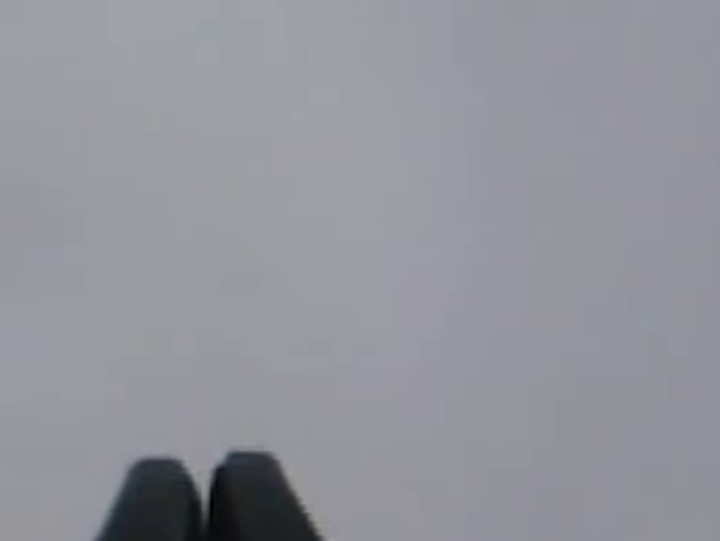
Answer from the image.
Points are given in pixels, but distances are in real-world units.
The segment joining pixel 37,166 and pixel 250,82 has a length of 108 mm.
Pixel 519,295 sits 619 mm from the camera.
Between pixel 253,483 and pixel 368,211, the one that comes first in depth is pixel 253,483.
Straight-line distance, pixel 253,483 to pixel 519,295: 513 mm.
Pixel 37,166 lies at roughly 623 mm from the camera.
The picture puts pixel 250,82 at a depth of 603 mm.
